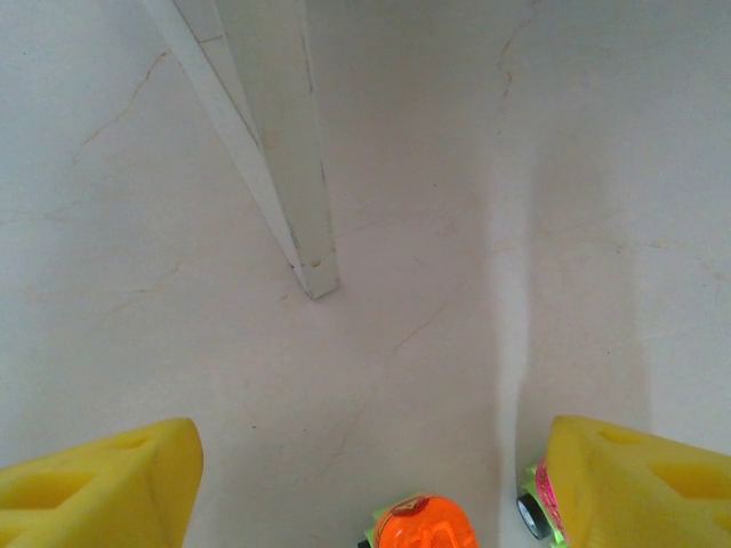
Sweeping the white shelf leg at (303, 217) away from the loose orange-roofed car at (419, 525) means moving it which way in the image, right or left?
Answer: left
Suppose the white shelf leg at (303, 217) is moved to where the loose orange-roofed car at (419, 525) now sits. Which way does it go in the image, right or left?
Answer: right
Which of the magenta-sided car at (532, 512) or the white shelf leg at (303, 217) would a wiper moving upward from the image's bottom border reach sooner?
Answer: the magenta-sided car
If the gripper ignored the item closer to the image's bottom edge, which of the loose orange-roofed car at (419, 525) or the white shelf leg at (303, 217) would it pick?
Answer: the white shelf leg
